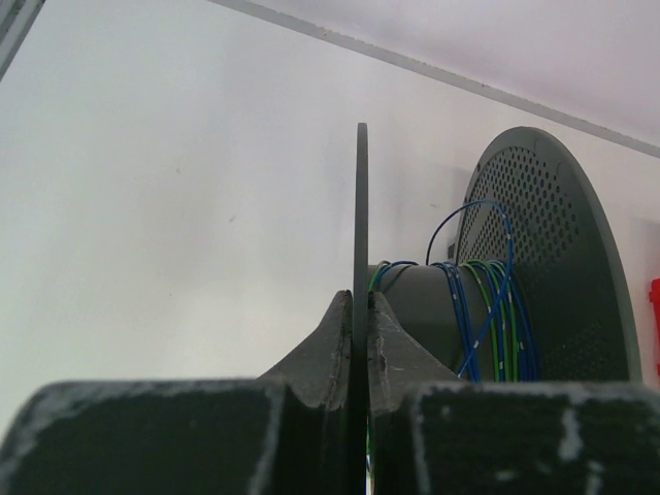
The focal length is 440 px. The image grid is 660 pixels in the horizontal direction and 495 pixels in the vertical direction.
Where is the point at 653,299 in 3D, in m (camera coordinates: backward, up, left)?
(-0.522, -0.066, -0.407)

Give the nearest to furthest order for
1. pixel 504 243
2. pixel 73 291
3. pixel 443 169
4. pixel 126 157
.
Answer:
pixel 504 243, pixel 73 291, pixel 126 157, pixel 443 169

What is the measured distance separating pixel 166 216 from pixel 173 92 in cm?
14.0

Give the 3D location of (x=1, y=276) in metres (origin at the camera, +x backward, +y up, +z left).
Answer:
(-0.396, -0.025, 0.277)

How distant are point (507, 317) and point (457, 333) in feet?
0.064

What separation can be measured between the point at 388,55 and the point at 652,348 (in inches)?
19.38

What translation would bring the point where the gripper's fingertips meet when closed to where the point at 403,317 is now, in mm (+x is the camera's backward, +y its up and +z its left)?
(-15, -8, -17)

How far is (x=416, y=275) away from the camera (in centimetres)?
17.9

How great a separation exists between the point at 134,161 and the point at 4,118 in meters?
0.119

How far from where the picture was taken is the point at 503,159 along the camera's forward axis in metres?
0.181

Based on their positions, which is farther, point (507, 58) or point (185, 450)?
point (507, 58)

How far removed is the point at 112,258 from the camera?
0.419 meters

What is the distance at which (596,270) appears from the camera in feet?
0.382

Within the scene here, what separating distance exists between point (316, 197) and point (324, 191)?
0.040 feet

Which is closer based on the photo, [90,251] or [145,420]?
[145,420]

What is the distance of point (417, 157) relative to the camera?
0.522 metres

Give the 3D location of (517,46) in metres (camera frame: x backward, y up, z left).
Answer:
(-0.525, 0.247, -0.230)

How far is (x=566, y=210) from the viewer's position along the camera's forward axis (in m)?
0.132

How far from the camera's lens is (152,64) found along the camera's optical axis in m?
0.486

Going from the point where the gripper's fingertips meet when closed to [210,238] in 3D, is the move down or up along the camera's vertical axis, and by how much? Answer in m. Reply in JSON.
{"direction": "up", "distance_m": 0.027}

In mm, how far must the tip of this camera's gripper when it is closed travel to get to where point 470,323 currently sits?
45

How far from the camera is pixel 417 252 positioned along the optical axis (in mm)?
484

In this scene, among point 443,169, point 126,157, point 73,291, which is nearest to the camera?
point 73,291

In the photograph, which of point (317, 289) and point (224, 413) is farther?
point (317, 289)

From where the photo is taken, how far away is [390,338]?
0.101 m

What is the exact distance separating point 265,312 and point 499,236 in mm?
292

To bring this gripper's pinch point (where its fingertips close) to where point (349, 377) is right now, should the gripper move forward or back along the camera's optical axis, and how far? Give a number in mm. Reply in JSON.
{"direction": "back", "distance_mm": 67}
